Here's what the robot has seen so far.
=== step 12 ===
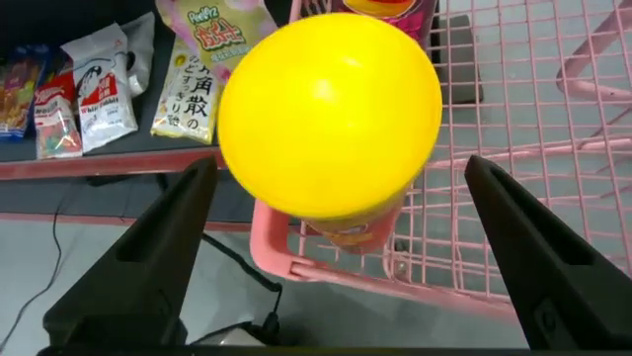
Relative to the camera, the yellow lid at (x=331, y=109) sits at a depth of 8.3 cm.
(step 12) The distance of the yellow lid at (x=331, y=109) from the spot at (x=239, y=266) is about 99.7 cm.
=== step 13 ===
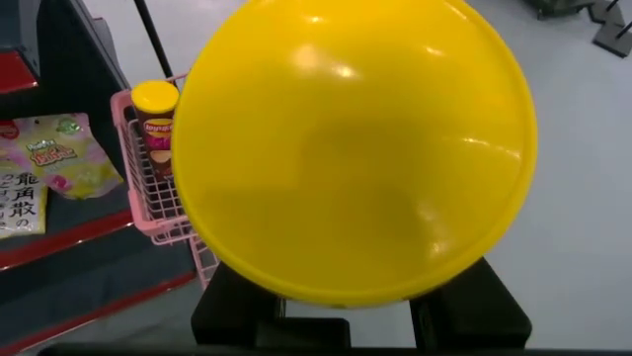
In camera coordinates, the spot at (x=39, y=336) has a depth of 93.6 cm.
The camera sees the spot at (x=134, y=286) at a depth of 101.5 cm.
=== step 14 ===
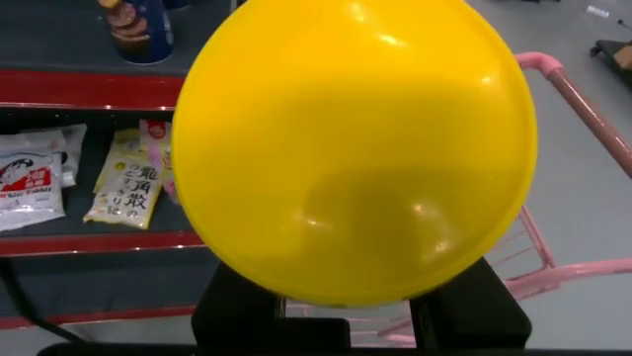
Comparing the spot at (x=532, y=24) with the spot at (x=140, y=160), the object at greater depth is the spot at (x=532, y=24).
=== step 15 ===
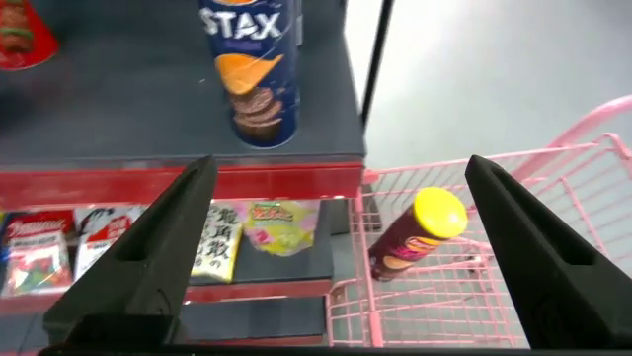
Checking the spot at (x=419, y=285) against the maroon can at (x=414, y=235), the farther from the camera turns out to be the spot at (x=419, y=285).
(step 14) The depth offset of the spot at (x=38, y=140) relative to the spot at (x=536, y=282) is 27.1 cm.
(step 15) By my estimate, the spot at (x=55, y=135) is 30.2 cm from the camera.
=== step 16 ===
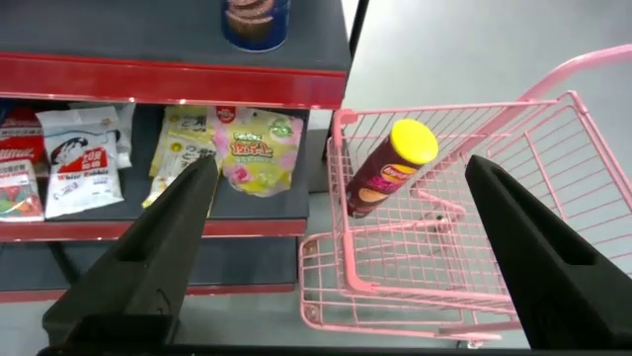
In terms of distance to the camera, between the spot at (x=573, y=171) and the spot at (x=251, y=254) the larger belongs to the spot at (x=573, y=171).
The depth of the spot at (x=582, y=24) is 217.8 cm.
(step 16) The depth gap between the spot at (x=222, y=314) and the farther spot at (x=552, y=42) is 101.0 cm.
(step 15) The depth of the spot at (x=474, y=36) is 204.5 cm.
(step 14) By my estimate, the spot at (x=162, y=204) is 73.2 cm from the camera.
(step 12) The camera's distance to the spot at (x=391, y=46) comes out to 9.0 cm.
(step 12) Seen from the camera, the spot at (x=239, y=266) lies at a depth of 100.6 cm.
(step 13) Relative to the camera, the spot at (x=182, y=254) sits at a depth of 107.5 cm.
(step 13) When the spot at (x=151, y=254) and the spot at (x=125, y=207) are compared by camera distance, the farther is the spot at (x=151, y=254).
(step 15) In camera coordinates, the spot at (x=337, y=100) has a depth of 33.7 cm.
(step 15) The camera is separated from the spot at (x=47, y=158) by 28.6 cm.
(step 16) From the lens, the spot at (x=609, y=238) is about 136.6 cm away.
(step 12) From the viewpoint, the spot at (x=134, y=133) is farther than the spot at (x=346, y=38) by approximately 48.9 cm.
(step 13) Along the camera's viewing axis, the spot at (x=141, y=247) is 106.8 cm out.
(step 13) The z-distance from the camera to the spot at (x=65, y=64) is 69.4 cm.
